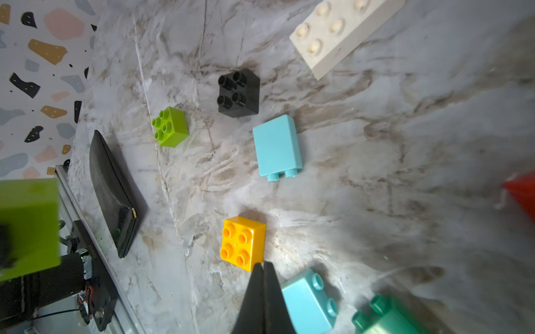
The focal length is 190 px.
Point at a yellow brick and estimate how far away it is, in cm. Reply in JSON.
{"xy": [243, 243], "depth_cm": 14.7}
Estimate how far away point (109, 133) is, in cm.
33.0
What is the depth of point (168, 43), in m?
0.25
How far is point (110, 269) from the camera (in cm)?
30.5
